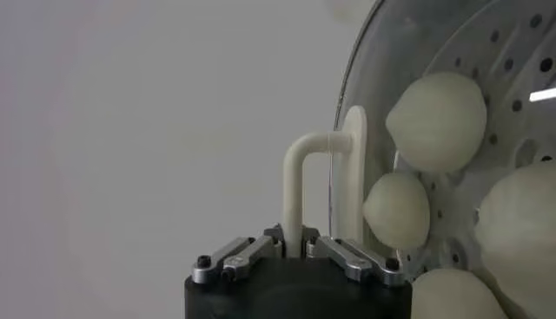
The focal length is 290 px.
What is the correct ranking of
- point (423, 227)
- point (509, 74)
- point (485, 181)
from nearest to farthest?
point (509, 74)
point (485, 181)
point (423, 227)

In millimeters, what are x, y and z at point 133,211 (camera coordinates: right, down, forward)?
(-261, 90, 507)

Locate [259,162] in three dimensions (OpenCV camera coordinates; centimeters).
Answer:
(-3.7, 0.3, 53.1)

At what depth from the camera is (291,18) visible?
536 mm

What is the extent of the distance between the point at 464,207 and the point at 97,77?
583 millimetres

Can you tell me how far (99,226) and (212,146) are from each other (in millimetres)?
242

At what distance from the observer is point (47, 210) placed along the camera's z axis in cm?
49.4

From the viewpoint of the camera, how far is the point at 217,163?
0.524 meters

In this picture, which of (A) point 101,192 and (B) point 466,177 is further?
(A) point 101,192

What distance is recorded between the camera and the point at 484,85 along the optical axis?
21.1cm

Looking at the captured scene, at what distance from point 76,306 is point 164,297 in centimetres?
15.0

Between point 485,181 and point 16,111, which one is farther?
point 16,111

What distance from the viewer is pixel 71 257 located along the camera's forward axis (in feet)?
1.621

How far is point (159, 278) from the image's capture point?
50.7 cm

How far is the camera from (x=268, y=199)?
20.89 inches

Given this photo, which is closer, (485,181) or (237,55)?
(485,181)

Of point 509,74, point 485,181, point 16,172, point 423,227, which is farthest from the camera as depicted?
point 16,172

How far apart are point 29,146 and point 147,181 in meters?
0.210

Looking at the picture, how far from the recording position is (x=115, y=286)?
0.499 metres

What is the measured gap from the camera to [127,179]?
0.508 metres

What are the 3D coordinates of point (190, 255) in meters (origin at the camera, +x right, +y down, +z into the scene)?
(-0.160, 0.171, 0.515)

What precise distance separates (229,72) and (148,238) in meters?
0.335

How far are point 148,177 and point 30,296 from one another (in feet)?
0.915
